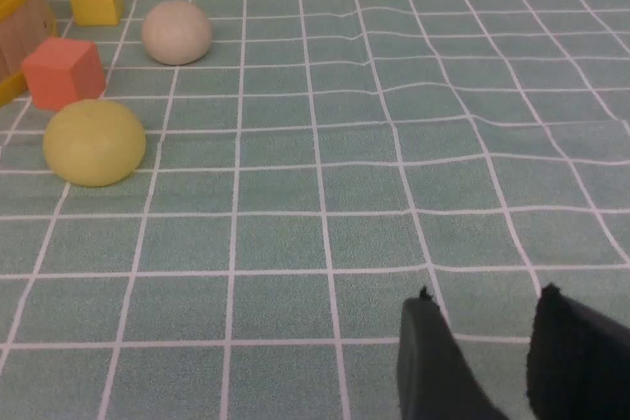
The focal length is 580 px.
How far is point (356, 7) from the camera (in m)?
0.48
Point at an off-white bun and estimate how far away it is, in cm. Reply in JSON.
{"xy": [177, 31], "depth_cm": 41.2}
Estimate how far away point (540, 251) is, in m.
0.28
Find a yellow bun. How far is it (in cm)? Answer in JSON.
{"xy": [95, 142], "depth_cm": 31.6}
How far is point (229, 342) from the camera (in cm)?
24.9
